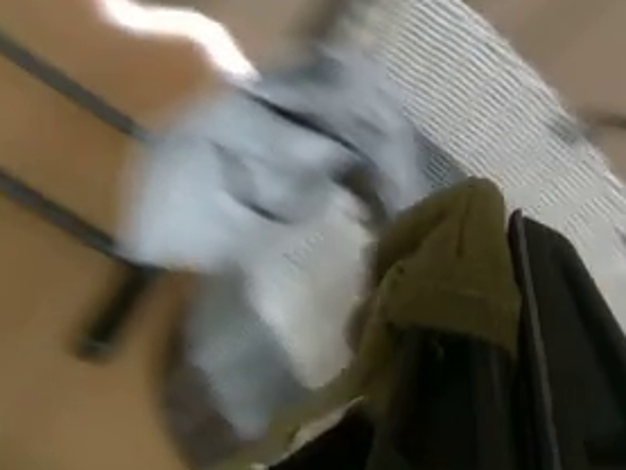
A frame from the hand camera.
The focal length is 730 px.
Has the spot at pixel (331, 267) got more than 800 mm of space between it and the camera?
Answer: no
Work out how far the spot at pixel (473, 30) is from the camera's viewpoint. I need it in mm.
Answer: ~694 mm
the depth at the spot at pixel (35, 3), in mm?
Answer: ~938 mm
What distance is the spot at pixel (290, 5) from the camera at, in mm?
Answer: ~1000 mm
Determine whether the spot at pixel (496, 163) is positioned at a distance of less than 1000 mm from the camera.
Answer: yes
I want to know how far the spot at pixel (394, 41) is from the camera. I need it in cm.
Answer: ~73 cm
